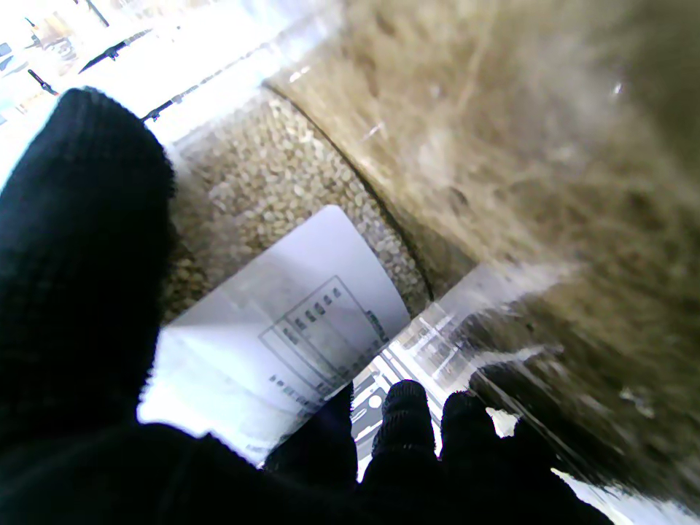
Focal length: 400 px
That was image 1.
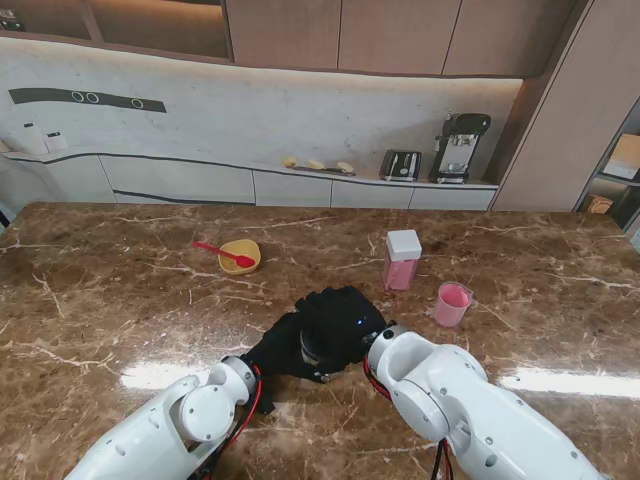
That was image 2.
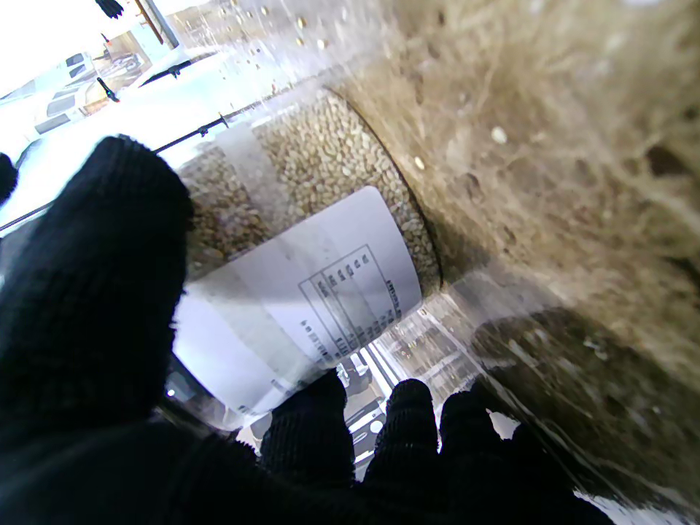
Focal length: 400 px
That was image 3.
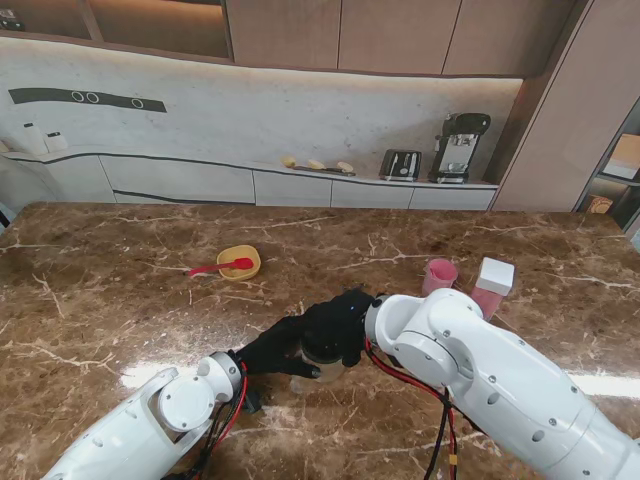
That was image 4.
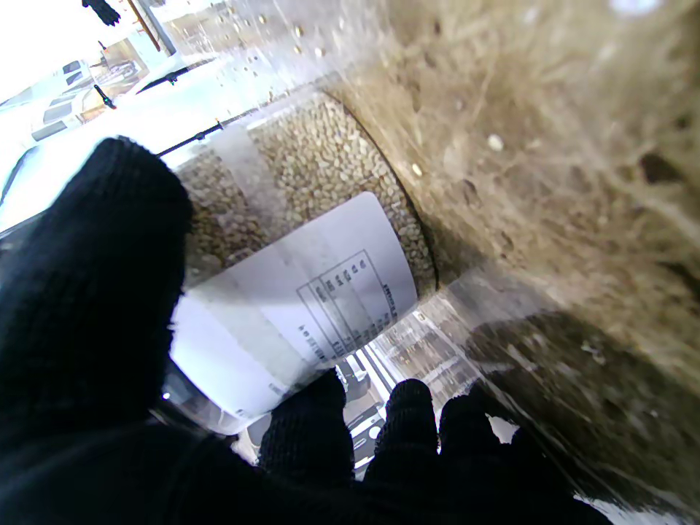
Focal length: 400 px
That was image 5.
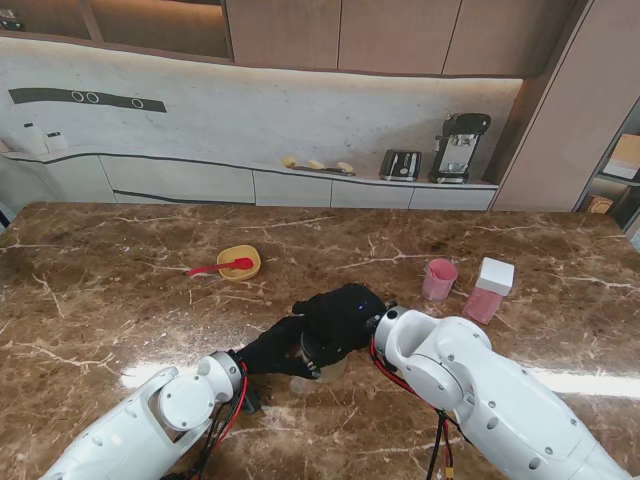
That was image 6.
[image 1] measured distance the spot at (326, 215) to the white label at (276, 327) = 1 inch
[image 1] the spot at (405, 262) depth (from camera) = 3 inches
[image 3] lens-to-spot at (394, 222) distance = 4 inches
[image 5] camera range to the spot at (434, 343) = 6 inches
